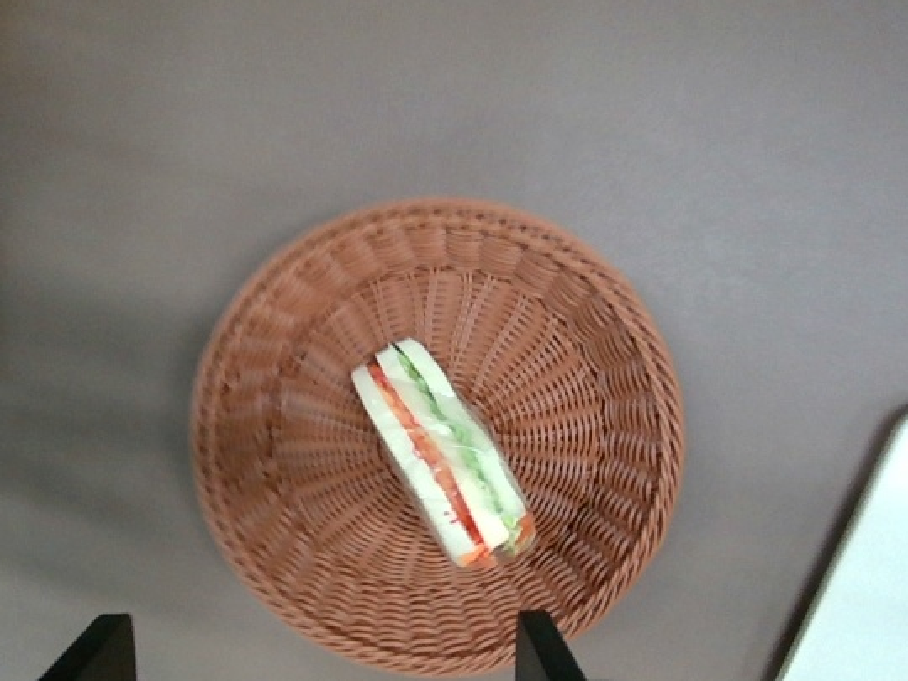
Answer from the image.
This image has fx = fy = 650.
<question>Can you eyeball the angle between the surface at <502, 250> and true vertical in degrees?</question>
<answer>31°</answer>
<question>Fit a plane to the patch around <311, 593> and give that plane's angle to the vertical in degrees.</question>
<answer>26°</answer>
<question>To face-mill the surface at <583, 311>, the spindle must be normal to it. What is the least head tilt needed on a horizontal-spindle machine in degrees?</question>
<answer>29°</answer>
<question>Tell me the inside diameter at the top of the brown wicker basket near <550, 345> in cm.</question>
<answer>27.5 centimeters</answer>
